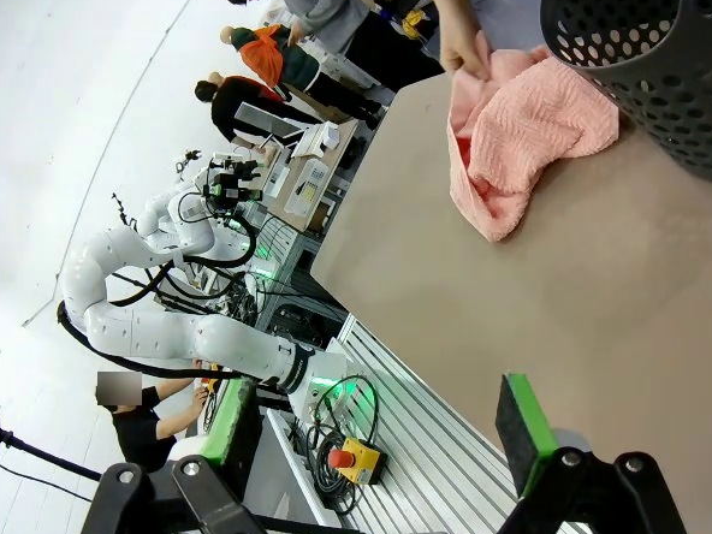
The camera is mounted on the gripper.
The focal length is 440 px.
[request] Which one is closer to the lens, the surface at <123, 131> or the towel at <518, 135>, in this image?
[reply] The towel at <518, 135>.
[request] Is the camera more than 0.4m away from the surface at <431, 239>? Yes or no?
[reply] yes
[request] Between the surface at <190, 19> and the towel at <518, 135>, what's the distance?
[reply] I get 4.12m.
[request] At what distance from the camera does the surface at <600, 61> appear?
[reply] About 0.34m from the camera.
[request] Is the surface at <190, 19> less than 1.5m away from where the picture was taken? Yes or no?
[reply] no
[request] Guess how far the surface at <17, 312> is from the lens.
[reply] 3.47m, roughly.
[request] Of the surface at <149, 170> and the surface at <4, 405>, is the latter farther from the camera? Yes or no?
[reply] no
